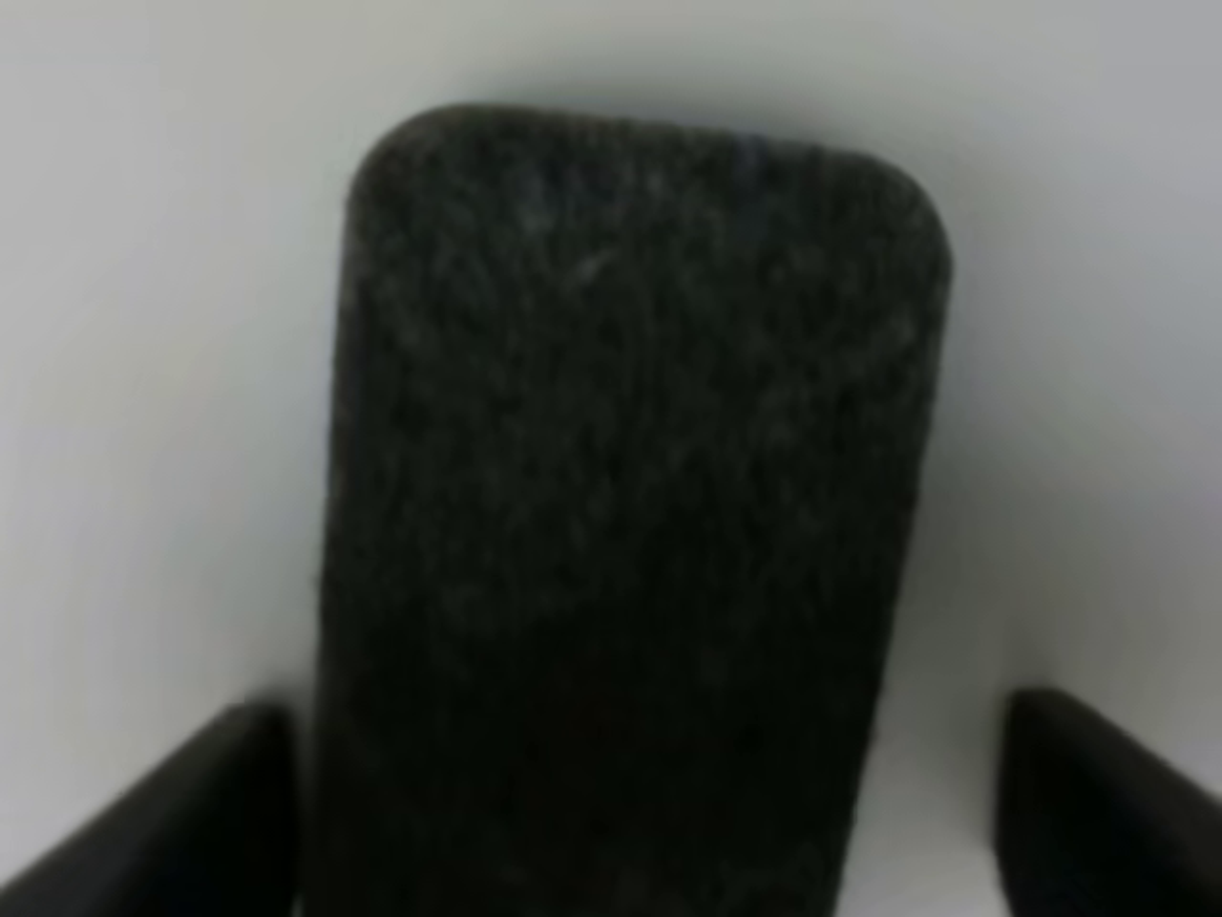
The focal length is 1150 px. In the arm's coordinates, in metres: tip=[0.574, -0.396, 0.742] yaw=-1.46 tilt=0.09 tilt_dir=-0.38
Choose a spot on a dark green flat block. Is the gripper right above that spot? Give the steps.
Dark green flat block: at (631, 438)
Where the gripper would land: (656, 762)
Error right in the picture ≈ -0.002 m
Error up in the picture ≈ 0.035 m
Picture right, in the arm's axes = (cos(yaw), sin(yaw)) = (cos(-1.46), sin(-1.46)) = (0.111, -0.994)
Picture up, in the arm's axes = (-sin(yaw), cos(yaw)) = (0.994, 0.111)
Move = error right × picture right + error up × picture up = -0.002 × (0.111, -0.994) + 0.035 × (0.994, 0.111) = (0.035, 0.006) m
Target = tip + move = (0.574, -0.396) + (0.035, 0.006) = (0.609, -0.390) m
Length of the move = √(0.035² + 0.006²) = 0.036 m
Lined up (within 0.02 m)? 0.036 ≥ 0.02, so no
